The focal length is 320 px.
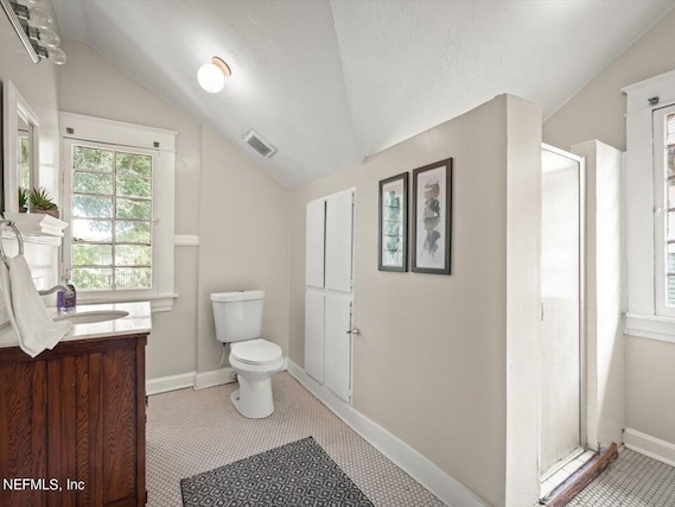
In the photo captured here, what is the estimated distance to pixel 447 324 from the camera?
1600mm

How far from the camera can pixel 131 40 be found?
2209 millimetres

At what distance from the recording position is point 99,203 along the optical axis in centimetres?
253

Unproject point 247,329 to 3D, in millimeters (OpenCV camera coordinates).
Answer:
(-785, 659, 2803)

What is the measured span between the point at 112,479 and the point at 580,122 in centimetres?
337

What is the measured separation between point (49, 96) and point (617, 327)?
3875 millimetres

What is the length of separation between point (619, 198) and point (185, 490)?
303 centimetres

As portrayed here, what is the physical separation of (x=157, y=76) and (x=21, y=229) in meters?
1.72

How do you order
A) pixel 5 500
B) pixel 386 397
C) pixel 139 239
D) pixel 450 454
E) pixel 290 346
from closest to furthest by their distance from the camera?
1. pixel 5 500
2. pixel 450 454
3. pixel 386 397
4. pixel 139 239
5. pixel 290 346

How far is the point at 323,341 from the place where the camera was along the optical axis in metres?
2.62

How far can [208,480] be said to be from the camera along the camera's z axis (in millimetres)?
1707

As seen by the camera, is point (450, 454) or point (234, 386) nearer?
point (450, 454)

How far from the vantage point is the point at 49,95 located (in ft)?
6.67

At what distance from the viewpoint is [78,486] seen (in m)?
1.24

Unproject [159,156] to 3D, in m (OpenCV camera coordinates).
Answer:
(-1.50, -0.82, 2.72)

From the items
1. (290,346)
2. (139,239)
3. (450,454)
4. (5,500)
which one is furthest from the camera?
(290,346)

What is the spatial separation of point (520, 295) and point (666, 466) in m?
1.58

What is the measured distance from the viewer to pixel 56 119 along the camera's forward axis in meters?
2.25

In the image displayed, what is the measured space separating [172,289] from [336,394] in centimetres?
162

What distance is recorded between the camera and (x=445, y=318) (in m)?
1.61

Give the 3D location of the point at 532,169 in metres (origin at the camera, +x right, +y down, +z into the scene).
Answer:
(0.86, -0.37, 1.44)

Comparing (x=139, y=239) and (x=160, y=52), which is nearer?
(x=160, y=52)

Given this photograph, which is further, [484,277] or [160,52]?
[160,52]
